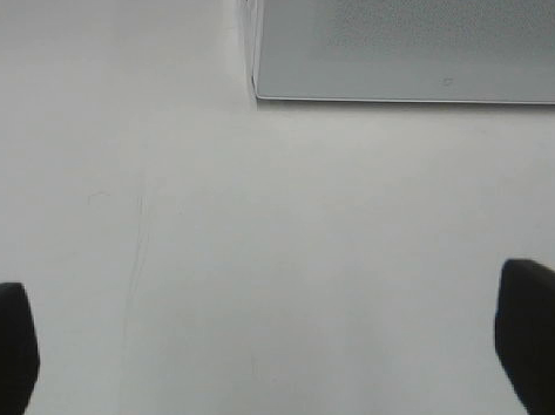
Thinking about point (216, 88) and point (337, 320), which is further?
point (216, 88)

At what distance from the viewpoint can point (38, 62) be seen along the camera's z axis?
21.67 inches

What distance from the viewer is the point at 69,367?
0.369 meters

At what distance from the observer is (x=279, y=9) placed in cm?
44.4

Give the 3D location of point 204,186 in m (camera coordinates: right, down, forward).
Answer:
(-0.060, -0.017, 0.472)

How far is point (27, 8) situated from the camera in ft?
1.980

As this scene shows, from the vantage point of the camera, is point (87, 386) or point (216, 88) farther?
point (216, 88)

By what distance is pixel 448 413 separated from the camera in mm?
376

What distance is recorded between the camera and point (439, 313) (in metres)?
0.418

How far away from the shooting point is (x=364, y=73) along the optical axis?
506mm

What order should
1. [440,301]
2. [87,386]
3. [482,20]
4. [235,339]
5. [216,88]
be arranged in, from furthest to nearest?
1. [216,88]
2. [482,20]
3. [440,301]
4. [235,339]
5. [87,386]

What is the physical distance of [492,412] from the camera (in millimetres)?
379

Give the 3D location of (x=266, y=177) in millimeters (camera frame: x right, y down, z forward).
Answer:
(-9, -25, 484)

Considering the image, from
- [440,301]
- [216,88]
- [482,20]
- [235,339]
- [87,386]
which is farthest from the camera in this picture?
[216,88]

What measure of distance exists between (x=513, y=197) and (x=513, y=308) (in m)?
0.407

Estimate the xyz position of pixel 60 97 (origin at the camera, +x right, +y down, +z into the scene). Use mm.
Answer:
(-198, -100, 523)

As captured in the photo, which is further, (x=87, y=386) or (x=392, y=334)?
(x=392, y=334)

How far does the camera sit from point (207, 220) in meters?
0.450

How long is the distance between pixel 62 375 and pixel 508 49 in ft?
1.408

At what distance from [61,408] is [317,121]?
1.032 feet

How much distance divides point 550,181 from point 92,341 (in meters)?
0.395

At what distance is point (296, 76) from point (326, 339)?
228 mm

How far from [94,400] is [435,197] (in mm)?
301
